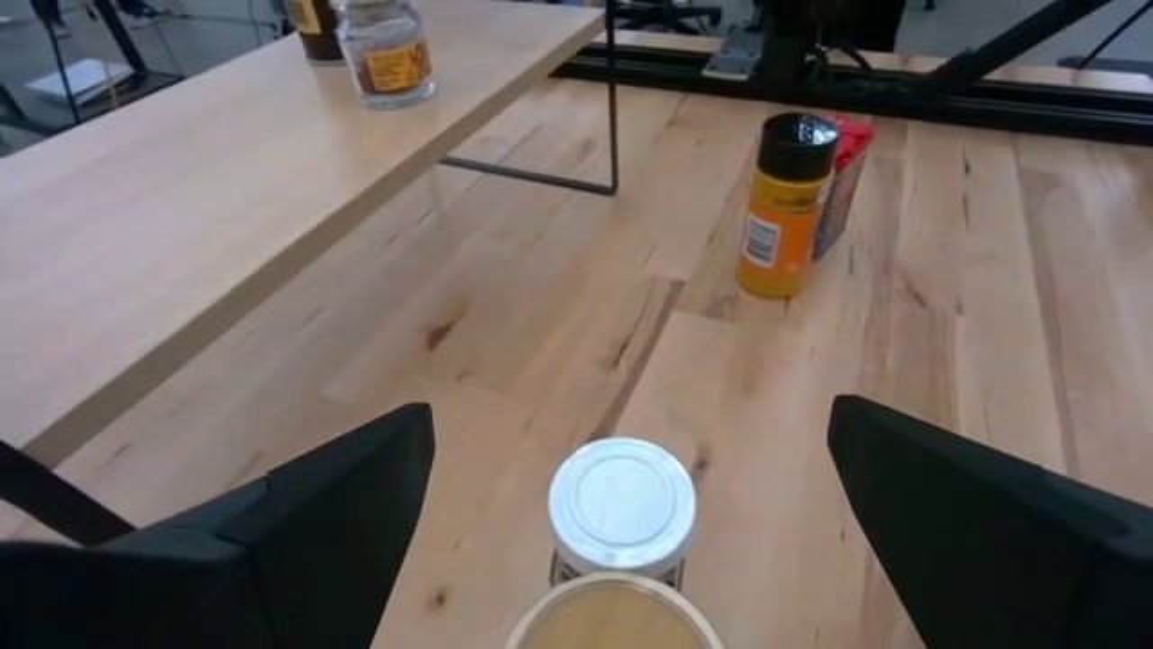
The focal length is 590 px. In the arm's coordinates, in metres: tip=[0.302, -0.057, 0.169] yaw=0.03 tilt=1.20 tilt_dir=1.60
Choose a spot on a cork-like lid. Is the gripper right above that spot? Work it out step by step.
Cork-like lid: pixel (615, 610)
Where the gripper would land: (621, 588)
Offset right in the picture ≈ -0.002 m
Offset up in the picture ≈ -0.004 m
Picture right, in the arm's axes = (cos(yaw), sin(yaw)) = (cos(0.03), sin(0.03)) = (1.000, 0.030)
Picture up, in the arm's axes = (-sin(yaw), cos(yaw)) = (-0.030, 1.000)
Move = offset right × picture right + offset up × picture up = -0.002 × (1.000, 0.030) + (-0.004) × (-0.030, 1.000) = (-0.002, -0.004) m
Target = tip + move = (0.302, -0.057) + (-0.002, -0.004) = (0.300, -0.061) m
Distance to move = √((-0.002)² + (-0.004)²) = 0.004 m
Lined up (within 0.02 m)? 0.004 < 0.02, so yes
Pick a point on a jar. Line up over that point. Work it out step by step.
Jar: pixel (386, 33)
Where the gripper would land: (621, 588)
Offset right in the picture ≈ -0.103 m
Offset up in the picture ≈ 0.230 m
Picture right, in the arm's axes = (cos(yaw), sin(yaw)) = (cos(0.03), sin(0.03)) = (1.000, 0.030)
Picture up, in the arm's axes = (-sin(yaw), cos(yaw)) = (-0.030, 1.000)
Move = offset right × picture right + offset up × picture up = -0.103 × (1.000, 0.030) + 0.230 × (-0.030, 1.000) = (-0.110, 0.227) m
Target = tip + move = (0.302, -0.057) + (-0.110, 0.227) = (0.192, 0.170) m
Distance to move = √((-0.110)² + 0.227²) = 0.252 m
Lined up already (within 0.02 m)? 0.252 ≥ 0.02, so no
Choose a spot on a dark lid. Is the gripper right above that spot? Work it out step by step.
Dark lid: pixel (798, 136)
Where the gripper would land: (621, 588)
Offset right in the picture ≈ 0.113 m
Offset up in the picture ≈ 0.252 m
Picture right, in the arm's axes = (cos(yaw), sin(yaw)) = (cos(0.03), sin(0.03)) = (1.000, 0.030)
Picture up, in the arm's axes = (-sin(yaw), cos(yaw)) = (-0.030, 1.000)
Move = offset right × picture right + offset up × picture up = 0.113 × (1.000, 0.030) + 0.252 × (-0.030, 1.000) = (0.105, 0.255) m
Target = tip + move = (0.302, -0.057) + (0.105, 0.255) = (0.407, 0.198) m
Distance to move = √(0.105² + 0.255²) = 0.276 m
Lined up (within 0.02 m)? 0.276 ≥ 0.02, so no
